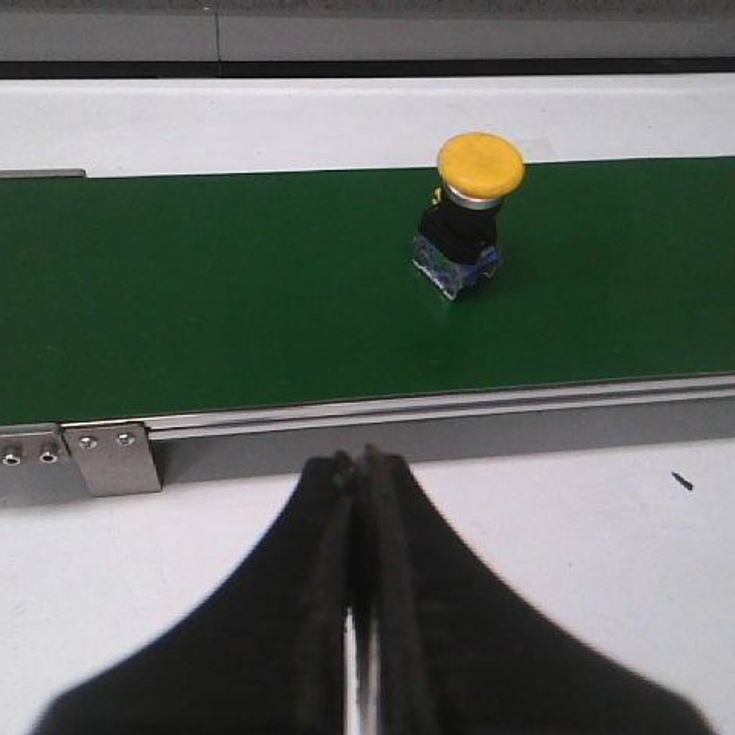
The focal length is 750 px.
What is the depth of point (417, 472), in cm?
39.5
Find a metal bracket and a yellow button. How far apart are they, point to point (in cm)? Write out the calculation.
Metal bracket: pixel (112, 452), depth ≈ 33.6 cm
Yellow button: pixel (480, 164), depth ≈ 31.8 cm
Offset across the image ≈ 20.3 cm
Depth offset = 33.6 − 31.8 = 1.8 cm
Total distance = √(offset across the image² + depth offset²) = √(20.3² + 1.8²) = 20.4 cm
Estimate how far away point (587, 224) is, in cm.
41.0
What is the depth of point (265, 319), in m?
0.358
